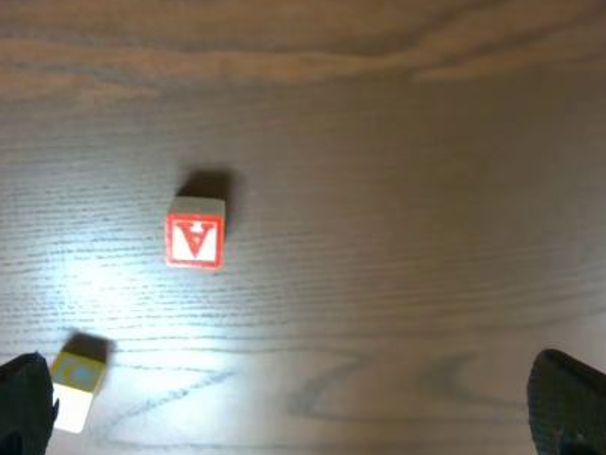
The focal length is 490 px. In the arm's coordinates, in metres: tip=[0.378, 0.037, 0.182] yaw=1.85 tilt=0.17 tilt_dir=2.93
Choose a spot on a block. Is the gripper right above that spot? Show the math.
Block: pixel (198, 213)
Spot straight below the gripper: (256, 179)
Error right in the picture ≈ -0.032 m
Error up in the picture ≈ -0.013 m
Picture right, in the arm's axes = (cos(yaw), sin(yaw)) = (cos(1.85), sin(1.85)) = (-0.276, 0.961)
Picture up, in the arm's axes = (-sin(yaw), cos(yaw)) = (-0.961, -0.276)
Move = error right · picture right + error up · picture up = -0.032 · (-0.276, 0.961) + (-0.013) · (-0.961, -0.276) = (0.021, -0.027) m
Goal = tip + move = (0.378, 0.037) + (0.021, -0.027) = (0.399, 0.010) m
Distance to move = √(0.021² + (-0.027)²) = 0.034 m
Lined up (within 0.02 m)? 0.034 ≥ 0.02, so no
